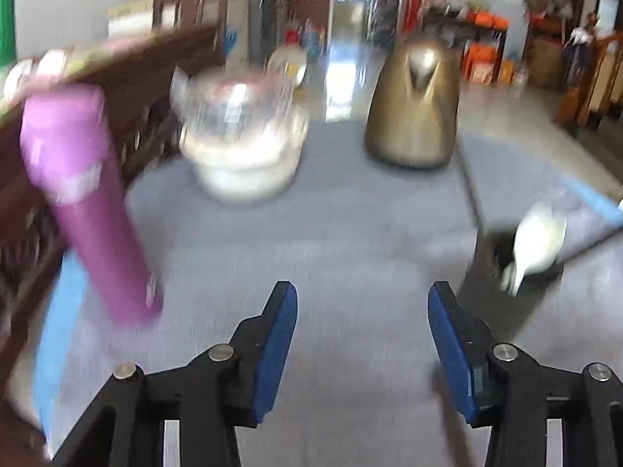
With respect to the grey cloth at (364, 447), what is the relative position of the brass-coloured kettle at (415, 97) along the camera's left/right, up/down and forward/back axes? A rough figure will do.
78 millimetres right, 338 millimetres up, 262 millimetres forward
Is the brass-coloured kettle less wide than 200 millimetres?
yep
